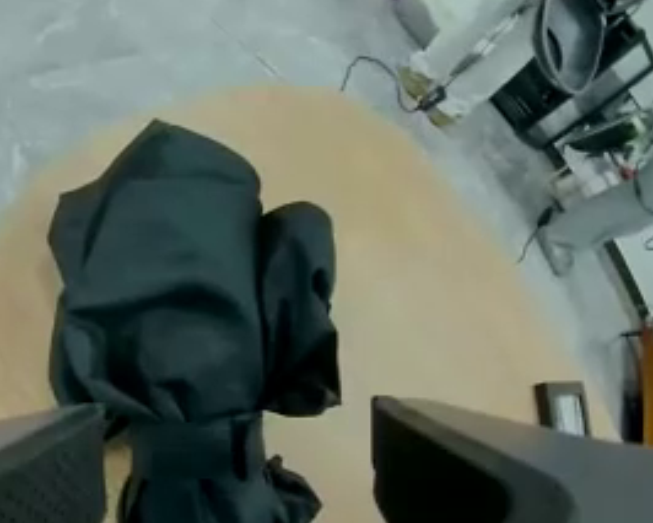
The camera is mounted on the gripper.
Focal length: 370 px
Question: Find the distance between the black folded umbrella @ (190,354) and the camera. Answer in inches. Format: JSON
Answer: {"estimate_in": 3.8}

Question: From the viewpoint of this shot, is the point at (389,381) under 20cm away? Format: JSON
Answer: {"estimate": false}

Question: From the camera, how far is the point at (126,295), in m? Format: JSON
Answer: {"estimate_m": 0.094}

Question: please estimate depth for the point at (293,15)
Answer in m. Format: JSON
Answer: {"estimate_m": 1.306}

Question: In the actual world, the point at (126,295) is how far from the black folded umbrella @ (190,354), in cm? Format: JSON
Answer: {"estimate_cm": 2.5}

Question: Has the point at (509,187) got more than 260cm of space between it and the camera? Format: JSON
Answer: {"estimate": false}

